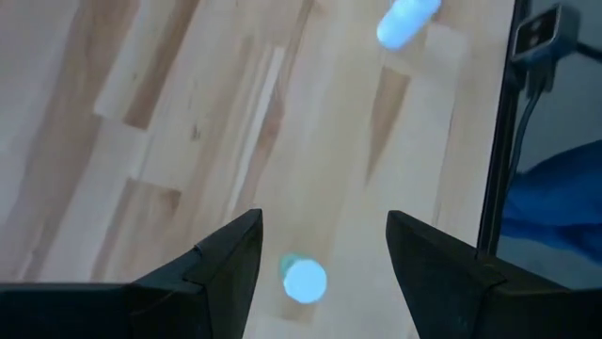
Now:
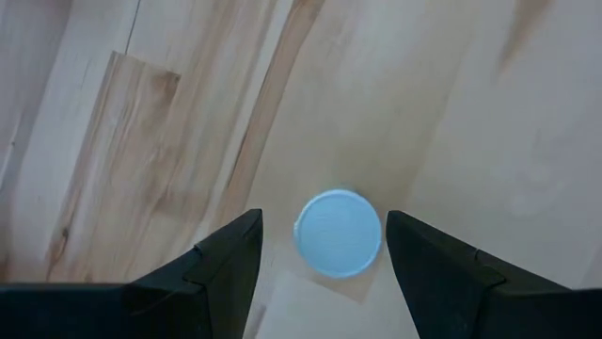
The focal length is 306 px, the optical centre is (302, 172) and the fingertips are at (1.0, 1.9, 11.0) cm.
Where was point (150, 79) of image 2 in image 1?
[159, 196]
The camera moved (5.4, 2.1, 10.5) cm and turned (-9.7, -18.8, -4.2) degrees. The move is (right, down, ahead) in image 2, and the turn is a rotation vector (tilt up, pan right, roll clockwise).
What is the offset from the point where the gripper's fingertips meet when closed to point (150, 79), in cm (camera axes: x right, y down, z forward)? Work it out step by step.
In image 1: (159, 196)
Lens distortion: small
Corrected for the turn = (159, 196) rotated by (9.7, 18.8, 4.2) degrees = (269, 138)
Shift in x = 269 - 150 = 119 px
Pixels from centre = 269 - 302 = -33 px
Depth = (focal length · move right - pixels from centre · move ahead) / shift = (306 · 5.4 - (-33) · 10.5) / 119 = (1652.4 - (-346.5)) / 119 = 1998.9 / 119 = 16.8 cm
Right of the camera ≈ -8.5 cm
Down from the camera ≈ -5.1 cm
Offset = (right, down, depth) - fingertips = (-8.5, -5.1, 16.8) - (1.0, 1.9, 11.0) = (-9.5, -7.0, 5.8) cm
Between the fingers? no
